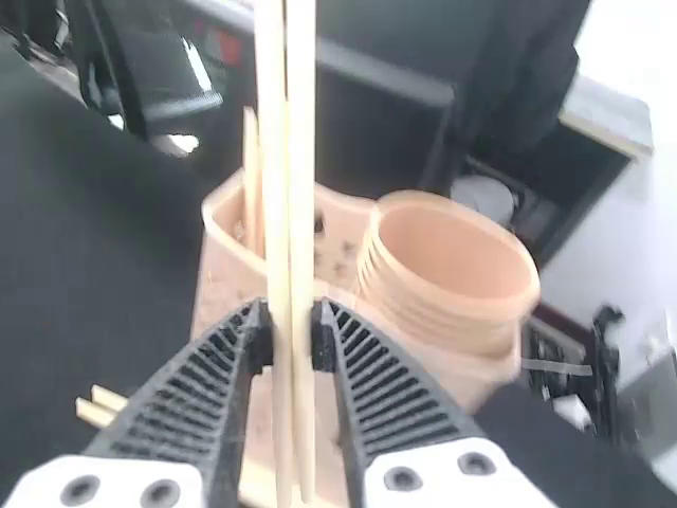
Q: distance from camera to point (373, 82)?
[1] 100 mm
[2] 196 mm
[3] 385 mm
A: 3
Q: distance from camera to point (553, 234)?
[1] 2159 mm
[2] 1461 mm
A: 2
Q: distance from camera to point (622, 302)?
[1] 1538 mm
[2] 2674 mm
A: 1
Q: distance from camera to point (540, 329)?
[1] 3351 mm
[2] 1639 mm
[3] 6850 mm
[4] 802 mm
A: 2
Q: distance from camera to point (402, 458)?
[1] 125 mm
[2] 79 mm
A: 2
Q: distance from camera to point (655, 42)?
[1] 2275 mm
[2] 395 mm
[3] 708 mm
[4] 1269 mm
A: 4
